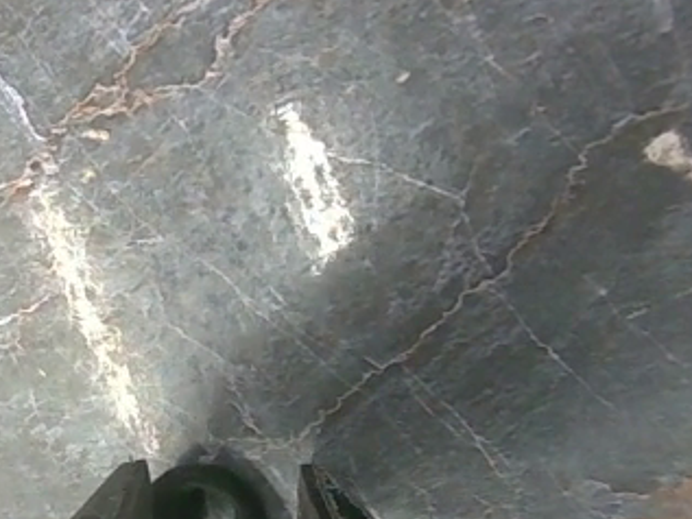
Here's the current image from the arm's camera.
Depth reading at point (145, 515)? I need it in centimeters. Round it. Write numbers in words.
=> Thirteen centimetres
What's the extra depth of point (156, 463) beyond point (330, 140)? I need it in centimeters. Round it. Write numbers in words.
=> Three centimetres
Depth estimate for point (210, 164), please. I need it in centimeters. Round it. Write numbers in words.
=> Fourteen centimetres
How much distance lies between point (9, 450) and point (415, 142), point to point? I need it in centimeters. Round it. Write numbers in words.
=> Eleven centimetres
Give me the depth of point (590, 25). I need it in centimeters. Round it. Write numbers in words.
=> Eleven centimetres
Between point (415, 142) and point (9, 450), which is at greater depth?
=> Point (9, 450)
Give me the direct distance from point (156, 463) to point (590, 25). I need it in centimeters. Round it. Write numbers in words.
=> Eleven centimetres
